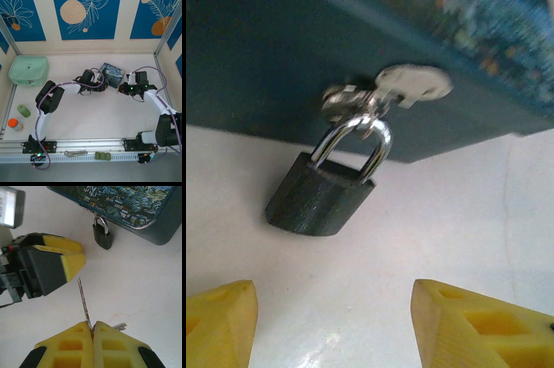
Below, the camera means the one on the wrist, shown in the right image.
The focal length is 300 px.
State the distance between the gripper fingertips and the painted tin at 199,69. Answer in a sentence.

The painted tin at 199,69 is located 7.3 cm from the end effector's fingertips.

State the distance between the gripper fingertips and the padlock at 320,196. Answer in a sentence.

The padlock at 320,196 is located 3.2 cm from the end effector's fingertips.

